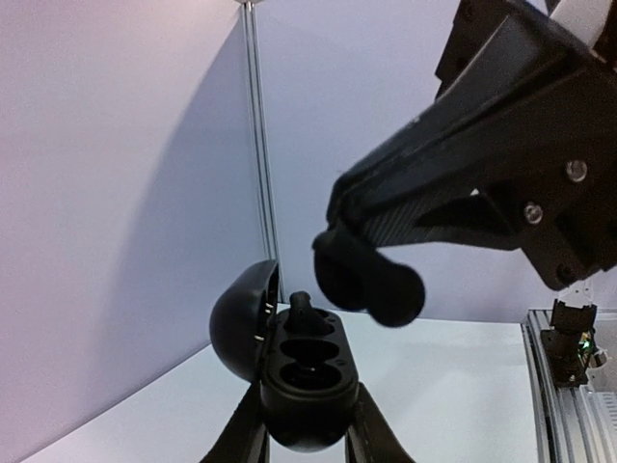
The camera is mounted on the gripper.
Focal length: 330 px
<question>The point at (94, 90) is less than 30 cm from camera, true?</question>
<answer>nope</answer>
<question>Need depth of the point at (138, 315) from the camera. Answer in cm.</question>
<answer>58.5 cm</answer>
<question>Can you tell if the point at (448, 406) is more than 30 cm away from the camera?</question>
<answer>yep</answer>
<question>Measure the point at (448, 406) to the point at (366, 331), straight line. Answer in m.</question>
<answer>0.316 m</answer>
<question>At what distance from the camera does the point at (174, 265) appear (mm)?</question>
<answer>677 mm</answer>
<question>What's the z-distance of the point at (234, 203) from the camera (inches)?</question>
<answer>34.1 in</answer>
